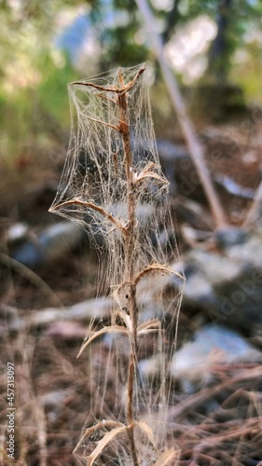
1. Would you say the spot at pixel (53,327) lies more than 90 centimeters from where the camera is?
No
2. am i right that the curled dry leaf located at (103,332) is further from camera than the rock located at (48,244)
No
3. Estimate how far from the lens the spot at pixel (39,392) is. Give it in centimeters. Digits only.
48.2
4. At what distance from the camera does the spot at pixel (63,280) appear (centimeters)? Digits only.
69.1
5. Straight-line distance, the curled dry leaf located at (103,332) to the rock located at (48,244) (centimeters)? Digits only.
41.0
